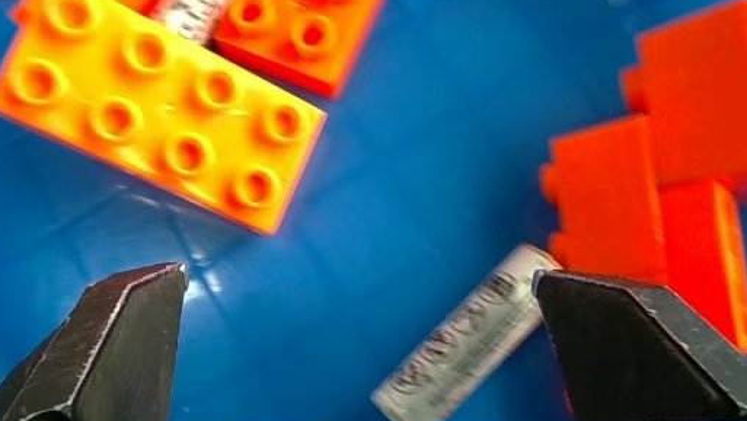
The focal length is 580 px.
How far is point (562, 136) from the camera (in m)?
0.13
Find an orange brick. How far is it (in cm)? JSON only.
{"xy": [672, 209], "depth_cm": 10.8}
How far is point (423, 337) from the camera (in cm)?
12.9
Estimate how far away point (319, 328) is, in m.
0.13
